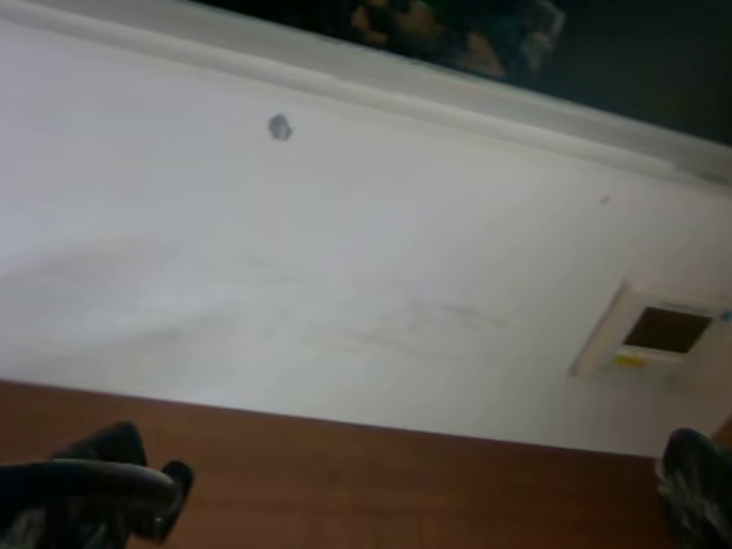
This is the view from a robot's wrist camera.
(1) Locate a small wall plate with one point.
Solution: [658, 325]
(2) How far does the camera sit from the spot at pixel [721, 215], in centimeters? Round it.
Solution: ~45 cm.
